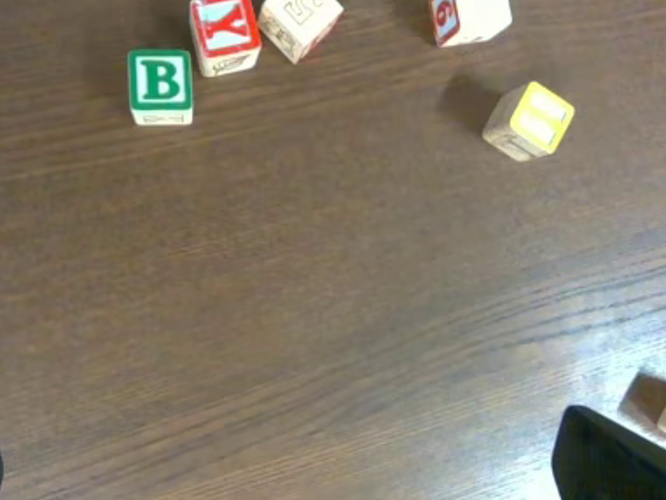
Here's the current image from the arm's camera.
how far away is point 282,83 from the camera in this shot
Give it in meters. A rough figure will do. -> 0.31 meters
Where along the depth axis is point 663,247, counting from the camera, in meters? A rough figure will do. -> 0.37 meters
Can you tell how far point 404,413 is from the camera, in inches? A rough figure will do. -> 13 inches
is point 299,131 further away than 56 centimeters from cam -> nope
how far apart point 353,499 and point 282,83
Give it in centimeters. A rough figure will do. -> 23 centimeters
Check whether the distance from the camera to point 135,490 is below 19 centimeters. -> nope
